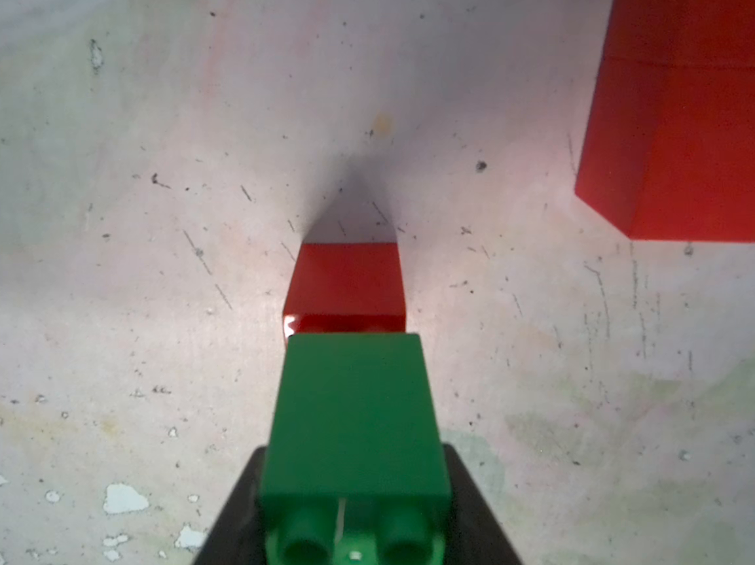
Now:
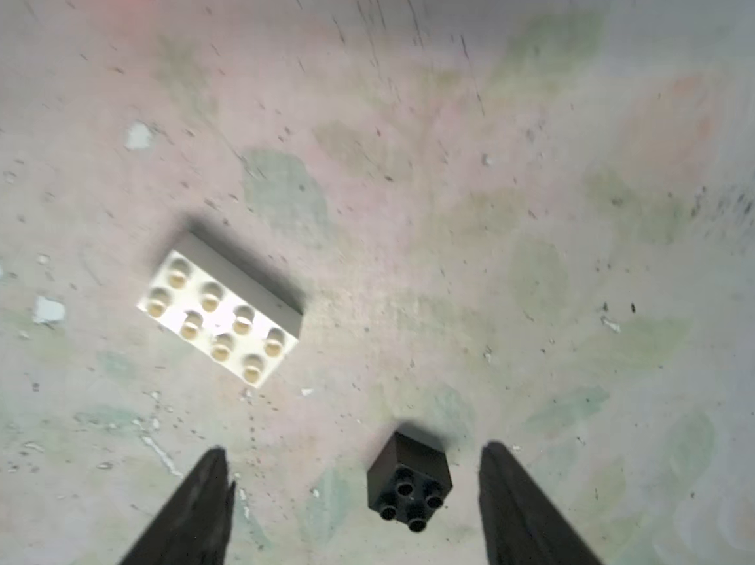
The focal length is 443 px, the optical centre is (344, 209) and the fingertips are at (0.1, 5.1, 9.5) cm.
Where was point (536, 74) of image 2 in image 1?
out of view
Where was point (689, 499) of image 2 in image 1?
out of view
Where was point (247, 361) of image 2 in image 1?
out of view
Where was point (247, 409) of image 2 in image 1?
out of view
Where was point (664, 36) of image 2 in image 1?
out of view
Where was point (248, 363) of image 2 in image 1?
out of view
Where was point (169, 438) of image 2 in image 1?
out of view
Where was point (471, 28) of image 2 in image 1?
[703, 346]
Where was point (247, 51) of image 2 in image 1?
[452, 348]
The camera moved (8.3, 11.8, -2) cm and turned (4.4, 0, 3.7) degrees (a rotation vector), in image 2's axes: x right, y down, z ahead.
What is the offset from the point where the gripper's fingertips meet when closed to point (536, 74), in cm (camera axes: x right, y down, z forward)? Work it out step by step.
Same point in image 1: out of view, so can't triangulate
Estimated depth: about 18.2 cm
Right of the camera: about 7.9 cm
Down from the camera: about -5.2 cm
Offset = (right, down, depth) - fingertips = (7.9, -5.2, 18.2) - (0.1, 5.1, 9.5) = (7.8, -10.3, 8.7) cm
Would closing now pinch that exact spot? no
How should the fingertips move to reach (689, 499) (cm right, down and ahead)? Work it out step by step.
Same point in image 1: out of view, so can't triangulate
Estimated depth: about 24.5 cm
Right of the camera: about 19.2 cm
Down from the camera: about 15.0 cm
Offset = (right, down, depth) - fingertips = (19.2, 15.0, 24.5) - (0.1, 5.1, 9.5) = (19.1, 9.9, 15.0) cm
Would closing now pinch that exact spot? no
